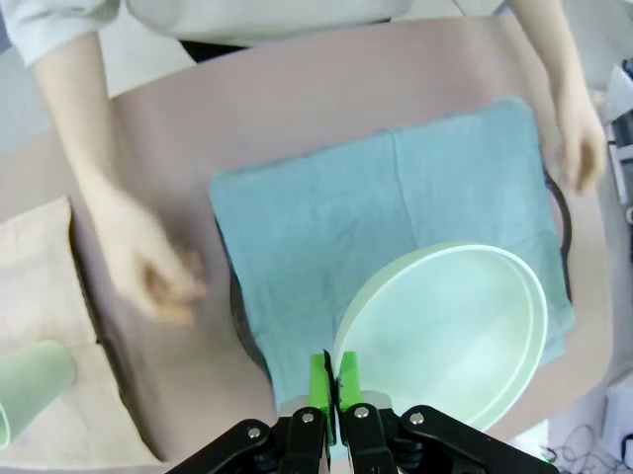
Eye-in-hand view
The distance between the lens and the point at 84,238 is 13.6 in.
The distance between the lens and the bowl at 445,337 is 6.8 in.
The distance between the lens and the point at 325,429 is 3.9 in.
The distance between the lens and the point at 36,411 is 9.9 in.
